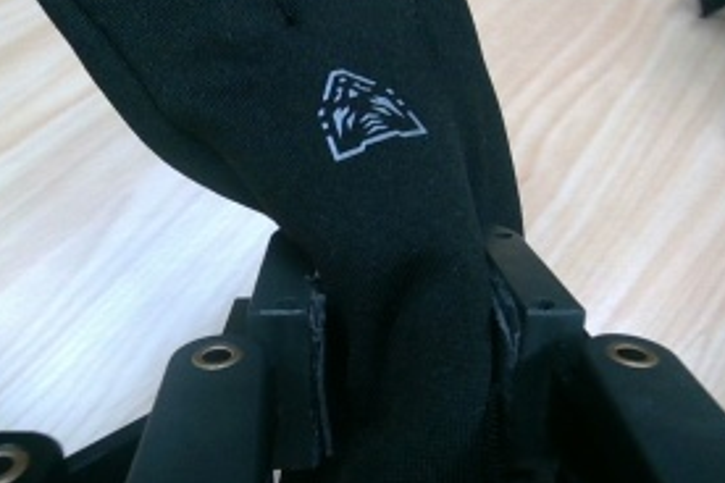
If I'm looking through this camera, how far away is the fabric in centimetres? Leave out the unit.

9.1

how wide would u say the small white emblem is
I need it in centimetres. Leave out the unit.

1.4

Calculate the distance from the fabric located at [374, 224] to the small white emblem located at [369, 116]. I need it in centimetres. Leave out the unit.

1.8

